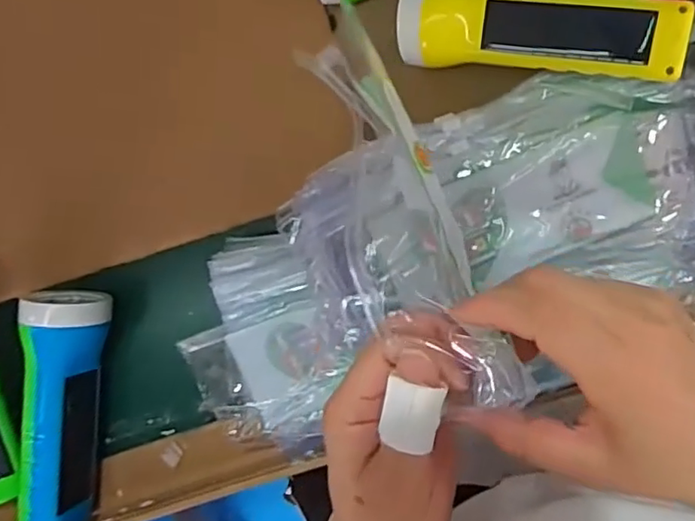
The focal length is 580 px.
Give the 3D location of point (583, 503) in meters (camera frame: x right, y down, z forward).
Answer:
(0.121, 0.124, 0.291)

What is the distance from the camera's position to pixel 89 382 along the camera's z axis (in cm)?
43.5

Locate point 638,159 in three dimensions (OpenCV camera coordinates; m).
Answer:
(0.179, -0.062, 0.337)

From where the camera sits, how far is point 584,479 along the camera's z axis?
243 mm

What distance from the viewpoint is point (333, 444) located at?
278 millimetres

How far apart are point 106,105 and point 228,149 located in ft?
0.422

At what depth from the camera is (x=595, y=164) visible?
33.9 cm

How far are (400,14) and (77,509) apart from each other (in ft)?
1.313

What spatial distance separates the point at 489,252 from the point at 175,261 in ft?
0.733

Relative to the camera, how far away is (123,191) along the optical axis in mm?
476

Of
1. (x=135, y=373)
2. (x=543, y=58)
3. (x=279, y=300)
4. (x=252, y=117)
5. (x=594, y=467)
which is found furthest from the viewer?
(x=252, y=117)

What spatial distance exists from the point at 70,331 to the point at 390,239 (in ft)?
0.755

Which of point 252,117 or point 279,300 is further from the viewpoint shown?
point 252,117

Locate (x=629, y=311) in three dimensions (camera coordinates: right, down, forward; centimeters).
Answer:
(11.2, 2.0, 22.0)

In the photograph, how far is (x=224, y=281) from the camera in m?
0.397

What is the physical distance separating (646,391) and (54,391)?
37.7 centimetres

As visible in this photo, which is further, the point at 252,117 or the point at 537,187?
the point at 252,117

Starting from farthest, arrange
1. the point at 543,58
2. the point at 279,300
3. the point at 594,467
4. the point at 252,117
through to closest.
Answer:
the point at 252,117 → the point at 279,300 → the point at 543,58 → the point at 594,467

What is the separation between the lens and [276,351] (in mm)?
398

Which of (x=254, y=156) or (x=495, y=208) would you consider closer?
(x=495, y=208)

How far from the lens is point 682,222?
1.149ft

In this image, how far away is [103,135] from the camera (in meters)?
0.447

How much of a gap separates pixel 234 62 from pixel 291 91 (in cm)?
6.8
